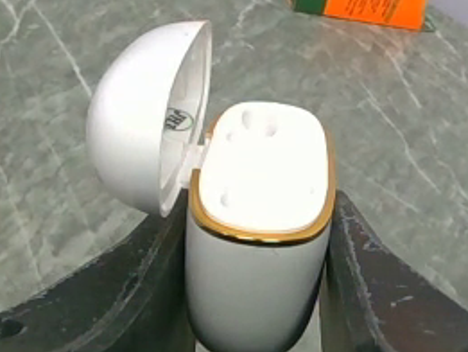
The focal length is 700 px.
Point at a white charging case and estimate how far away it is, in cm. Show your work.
Position in the image: (262, 176)
Edges: (140, 36), (310, 313)
Size in the image = sqrt((310 - 140)**2 + (313 - 36)**2) = 325 px
Actual size ~ 5.3 cm
Distance from the camera = focal length * actual size / size in the image = 700 * 5.3 / 325 = 11.4 cm
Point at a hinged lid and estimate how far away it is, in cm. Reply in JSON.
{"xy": [149, 97], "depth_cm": 10.4}
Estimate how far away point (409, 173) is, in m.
0.539
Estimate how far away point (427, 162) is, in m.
0.557
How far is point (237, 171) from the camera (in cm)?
11.4
